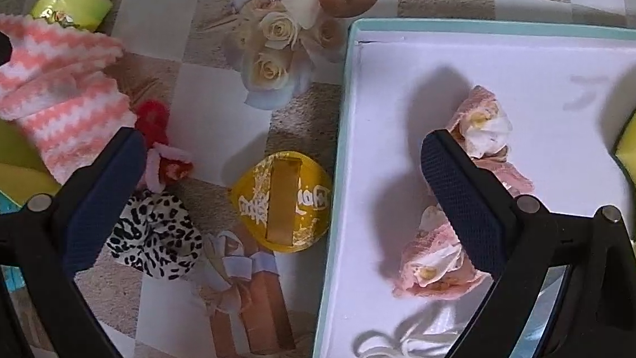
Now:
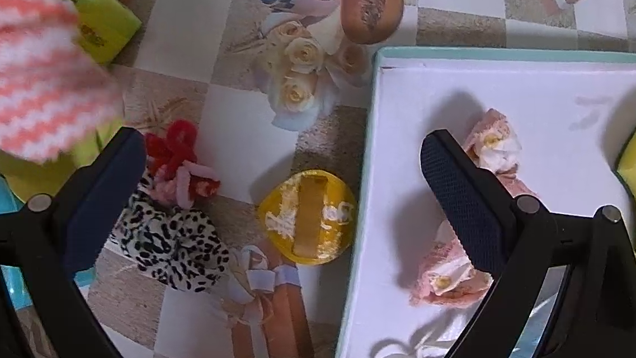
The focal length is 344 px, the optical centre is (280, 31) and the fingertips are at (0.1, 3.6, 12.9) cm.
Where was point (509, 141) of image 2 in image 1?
[498, 121]
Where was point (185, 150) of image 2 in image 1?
[156, 131]
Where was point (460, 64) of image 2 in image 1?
[445, 37]
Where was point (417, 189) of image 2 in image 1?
[399, 173]
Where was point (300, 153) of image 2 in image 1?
[274, 133]
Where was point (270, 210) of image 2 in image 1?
[243, 193]
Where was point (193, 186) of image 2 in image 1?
[163, 169]
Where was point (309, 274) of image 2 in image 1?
[286, 261]
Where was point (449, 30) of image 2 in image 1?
[433, 2]
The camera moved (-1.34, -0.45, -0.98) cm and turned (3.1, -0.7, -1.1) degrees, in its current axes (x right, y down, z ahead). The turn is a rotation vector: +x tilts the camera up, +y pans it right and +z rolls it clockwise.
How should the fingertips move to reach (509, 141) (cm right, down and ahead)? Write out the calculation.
Match in image 1: (498, 121)
Lens distortion: too large to triangulate
Depth ≈ 13.7 cm
Right of the camera ≈ 11.4 cm
Down from the camera ≈ 5.5 cm
Offset = (right, down, depth) − fingertips = (11.4, 5.5, 13.7) − (0.1, 3.6, 12.9) = (11.3, 1.9, 0.8) cm
Between the fingers? no
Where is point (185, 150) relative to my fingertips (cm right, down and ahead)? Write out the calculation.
Match in image 1: (156, 131)
Lens distortion: too large to triangulate
Depth ≈ 18.6 cm
Right of the camera ≈ -5.5 cm
Down from the camera ≈ 6.9 cm
Offset = (right, down, depth) − fingertips = (-5.5, 6.9, 18.6) − (0.1, 3.6, 12.9) = (-5.6, 3.3, 5.7) cm
Between the fingers? no
